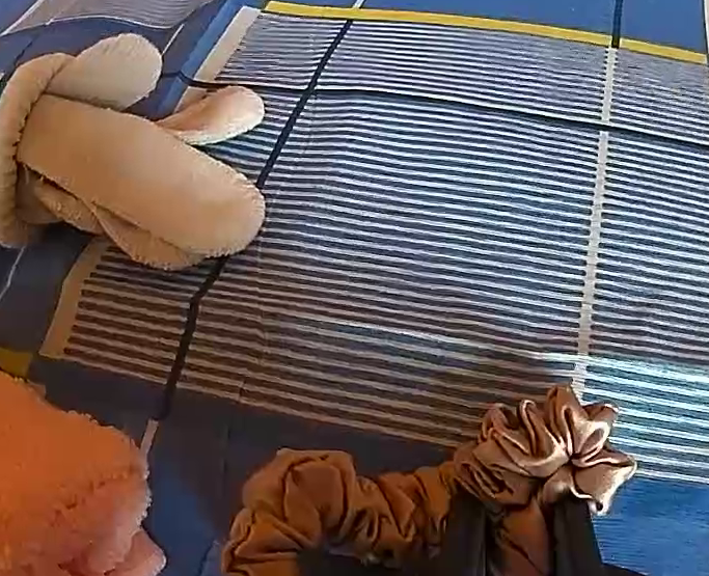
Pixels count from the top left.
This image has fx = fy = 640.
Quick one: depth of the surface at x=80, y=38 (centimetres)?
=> 26.1 cm.
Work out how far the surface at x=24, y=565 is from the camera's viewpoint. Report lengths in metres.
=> 0.096 m.
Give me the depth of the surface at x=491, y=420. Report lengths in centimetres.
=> 11.4 cm.
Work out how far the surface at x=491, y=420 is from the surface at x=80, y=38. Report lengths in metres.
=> 0.256 m.
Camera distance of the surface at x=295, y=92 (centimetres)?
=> 20.2 cm.
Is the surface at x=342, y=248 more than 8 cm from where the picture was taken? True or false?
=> True.
